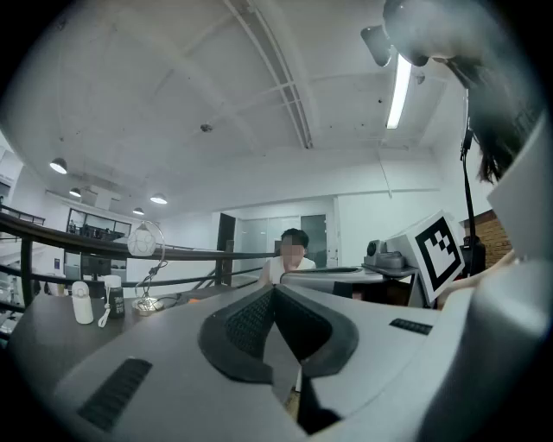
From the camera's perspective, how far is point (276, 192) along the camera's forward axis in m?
2.88

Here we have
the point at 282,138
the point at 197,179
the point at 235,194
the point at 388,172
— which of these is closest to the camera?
the point at 388,172

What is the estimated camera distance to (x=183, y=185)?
155.31 inches

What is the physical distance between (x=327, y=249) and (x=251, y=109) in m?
4.02

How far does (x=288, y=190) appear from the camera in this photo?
2786 millimetres

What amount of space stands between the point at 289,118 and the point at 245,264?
15.882ft

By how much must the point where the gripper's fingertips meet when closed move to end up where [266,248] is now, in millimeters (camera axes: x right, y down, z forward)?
(-326, 982, 4652)

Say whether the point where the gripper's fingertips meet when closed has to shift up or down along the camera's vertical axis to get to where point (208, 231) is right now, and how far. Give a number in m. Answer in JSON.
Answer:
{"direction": "down", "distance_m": 0.343}

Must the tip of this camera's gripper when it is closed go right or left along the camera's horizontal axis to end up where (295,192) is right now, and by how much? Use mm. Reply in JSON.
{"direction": "right", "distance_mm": 419}

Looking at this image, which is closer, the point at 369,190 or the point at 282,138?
the point at 369,190

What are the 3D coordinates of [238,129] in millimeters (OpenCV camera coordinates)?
(-793, -1994, 2456)

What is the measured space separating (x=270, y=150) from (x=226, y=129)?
1.23 meters

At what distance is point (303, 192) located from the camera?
104.04 inches

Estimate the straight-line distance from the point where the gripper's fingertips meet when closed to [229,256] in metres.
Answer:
1.32

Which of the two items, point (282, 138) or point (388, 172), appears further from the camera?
point (282, 138)

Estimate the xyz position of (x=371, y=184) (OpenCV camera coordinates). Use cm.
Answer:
(187.5, -70.4, 212.7)

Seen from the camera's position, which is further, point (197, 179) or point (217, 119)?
point (197, 179)

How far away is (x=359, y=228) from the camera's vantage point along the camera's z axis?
7.038 feet

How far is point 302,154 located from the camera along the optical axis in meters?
2.82

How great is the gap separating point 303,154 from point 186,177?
3.77 meters

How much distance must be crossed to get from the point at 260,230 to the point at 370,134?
448.5 centimetres

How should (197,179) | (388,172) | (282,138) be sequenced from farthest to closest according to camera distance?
(197,179)
(282,138)
(388,172)

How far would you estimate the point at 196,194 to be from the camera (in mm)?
3893

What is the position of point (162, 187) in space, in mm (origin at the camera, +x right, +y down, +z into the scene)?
(-4073, -1194, 3779)

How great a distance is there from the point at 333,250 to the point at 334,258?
285mm

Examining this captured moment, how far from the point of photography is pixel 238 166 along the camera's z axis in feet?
11.27

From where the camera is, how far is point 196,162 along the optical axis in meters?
3.39
